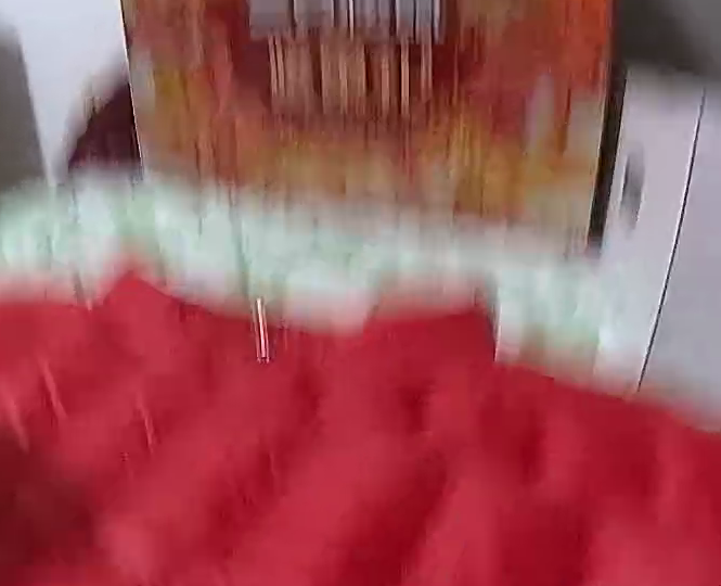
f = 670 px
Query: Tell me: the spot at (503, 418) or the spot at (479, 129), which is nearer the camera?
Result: The spot at (503, 418).
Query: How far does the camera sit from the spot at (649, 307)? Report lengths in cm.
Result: 30.8 cm.
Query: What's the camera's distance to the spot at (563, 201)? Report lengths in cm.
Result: 46.7 cm.
